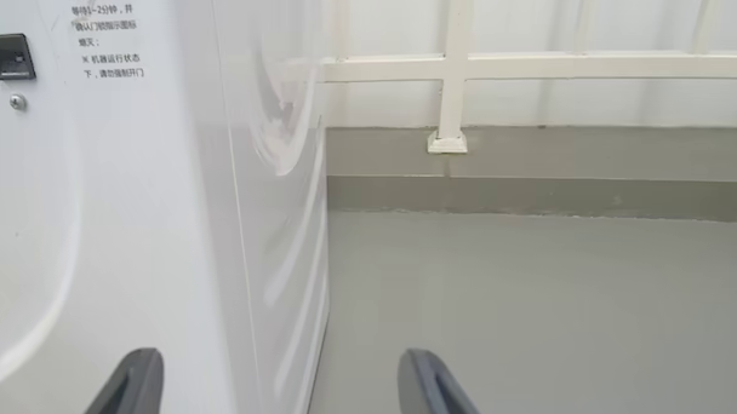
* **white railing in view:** 1
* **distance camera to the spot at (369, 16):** 98.6 centimetres
